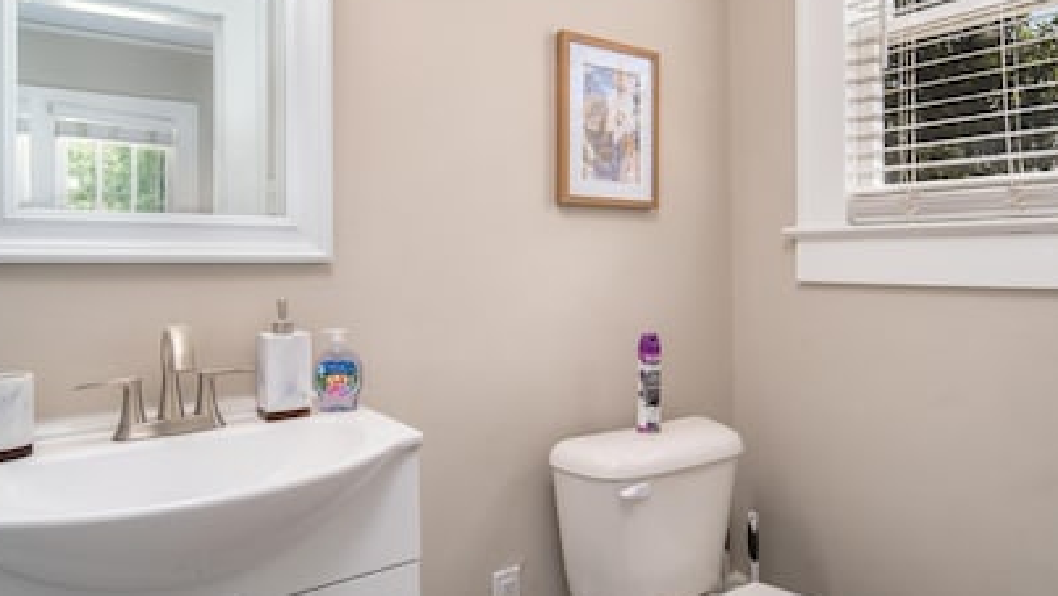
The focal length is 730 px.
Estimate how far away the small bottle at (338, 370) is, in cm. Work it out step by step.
Endpoints: (336, 328), (339, 412)
Physical size ≈ 15.0 cm
Size in the image = √((339 - 336)² + (412 - 328)²) = 84 px
Depth = focal length · physical size / size in the image = 730 · 15.0 / 84 = 130.4 cm
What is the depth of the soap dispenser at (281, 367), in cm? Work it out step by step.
Endpoints: (281, 299), (281, 419)
Physical size ≈ 20.4 cm
Size in the image = 419 - 299 = 120 px
Depth = focal length · physical size / size in the image = 730 · 20.4 / 120 = 124.1 cm
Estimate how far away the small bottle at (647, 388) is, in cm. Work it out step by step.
Endpoints: (650, 331), (648, 432)
Physical size ≈ 23.4 cm
Size in the image = √((650 - 648)² + (432 - 331)²) = 101 px
Depth = focal length · physical size / size in the image = 730 · 23.4 / 101 = 169.1 cm
